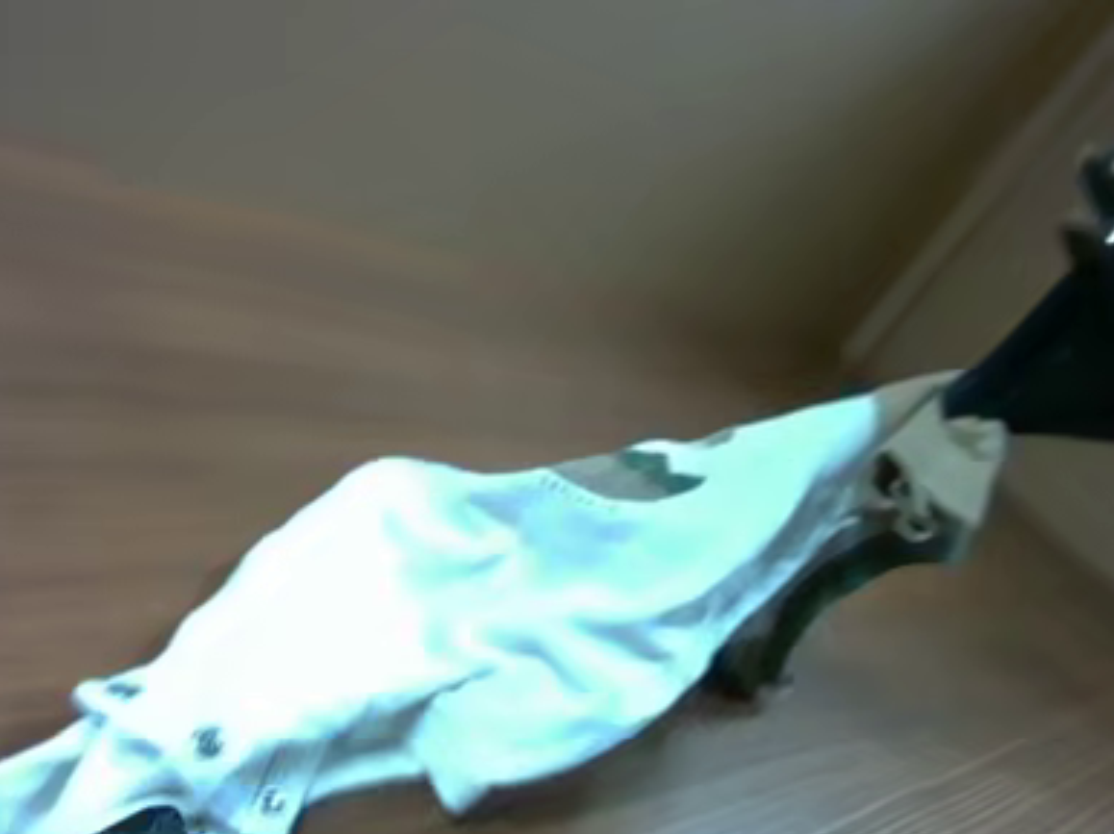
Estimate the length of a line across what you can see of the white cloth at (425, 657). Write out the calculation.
Real span ≈ 13.3 cm
Edge pixels: (385, 459), (457, 813)
Span in the image = √((457 - 385)² + (813 - 459)²) = 361 px
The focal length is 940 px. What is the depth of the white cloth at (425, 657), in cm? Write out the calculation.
Depth = focal length × real span / span in the image = 940 × 13.3 / 361 = 34.6 cm
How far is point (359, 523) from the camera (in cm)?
33.3
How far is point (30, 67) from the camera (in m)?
0.478
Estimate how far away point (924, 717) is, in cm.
50.2
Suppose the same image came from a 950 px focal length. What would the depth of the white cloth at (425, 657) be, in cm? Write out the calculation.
Depth = focal length × real span / span in the image = 950 × 13.3 / 361 = 35.0 cm
